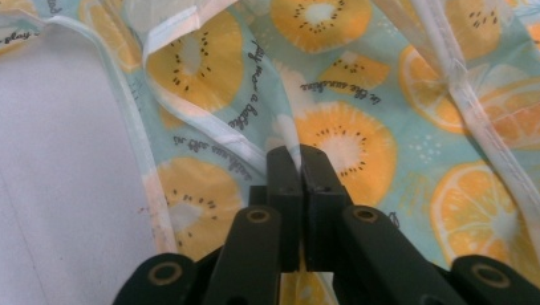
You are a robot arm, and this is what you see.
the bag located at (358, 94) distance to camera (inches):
5.0
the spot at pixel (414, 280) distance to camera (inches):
2.0
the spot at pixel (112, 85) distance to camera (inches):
4.6
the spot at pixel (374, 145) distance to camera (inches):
3.9
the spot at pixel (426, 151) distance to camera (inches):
3.9
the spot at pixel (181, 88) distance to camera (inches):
4.4
